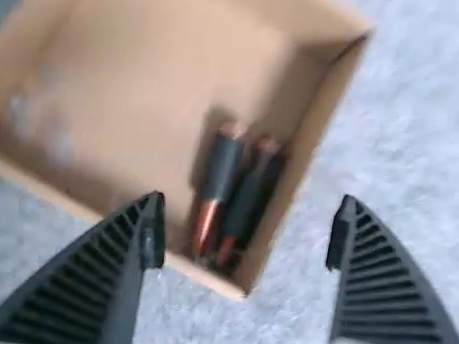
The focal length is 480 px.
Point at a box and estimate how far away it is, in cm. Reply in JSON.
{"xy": [12, 148], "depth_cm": 25.6}
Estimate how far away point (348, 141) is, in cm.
28.7
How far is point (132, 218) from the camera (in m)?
0.112
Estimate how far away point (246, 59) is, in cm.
28.6
